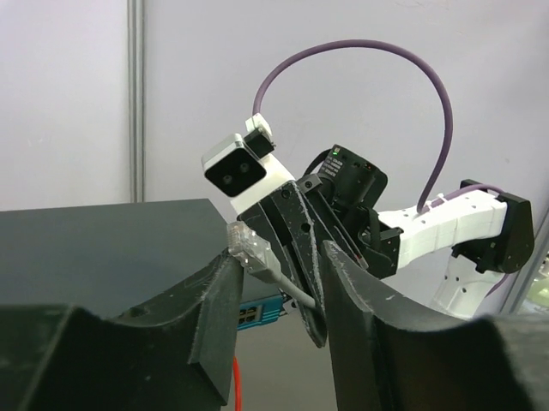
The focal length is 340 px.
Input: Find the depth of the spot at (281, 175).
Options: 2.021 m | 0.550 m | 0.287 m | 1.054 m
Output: 0.287 m
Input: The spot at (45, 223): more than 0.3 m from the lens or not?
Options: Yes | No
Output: Yes
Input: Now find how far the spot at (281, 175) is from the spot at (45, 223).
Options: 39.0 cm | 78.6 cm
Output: 39.0 cm
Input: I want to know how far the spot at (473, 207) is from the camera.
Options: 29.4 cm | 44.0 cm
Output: 44.0 cm
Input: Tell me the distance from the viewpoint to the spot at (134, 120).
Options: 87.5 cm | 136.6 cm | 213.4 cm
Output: 87.5 cm
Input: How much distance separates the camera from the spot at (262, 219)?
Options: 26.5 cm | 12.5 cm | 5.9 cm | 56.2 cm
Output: 26.5 cm
